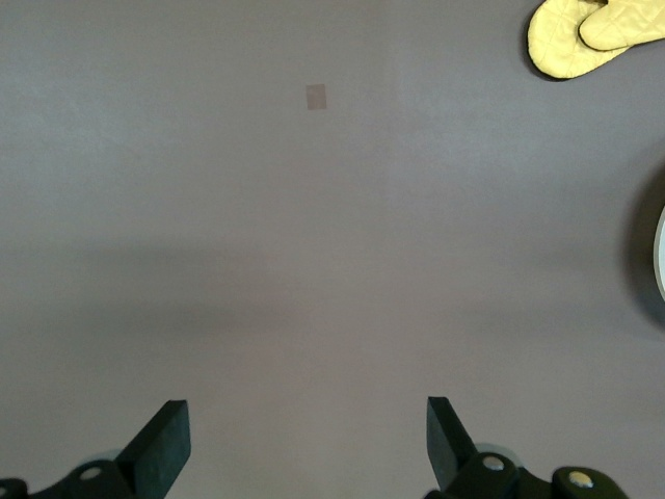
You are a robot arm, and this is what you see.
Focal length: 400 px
measured depth of the spot at pixel (107, 418): 55.9 centimetres
measured depth of the spot at pixel (5, 137): 48.7 centimetres
measured depth of the spot at pixel (329, 440): 58.1 centimetres
measured depth of the spot at pixel (581, 418): 59.4 centimetres
measured depth of the spot at pixel (517, 124): 51.3 centimetres
measured depth of the spot at pixel (236, 19): 47.6 centimetres
dist the spot at pixel (329, 440) to the spot at pixel (236, 19): 57.0 centimetres
camera range to the spot at pixel (507, 166): 52.2 centimetres
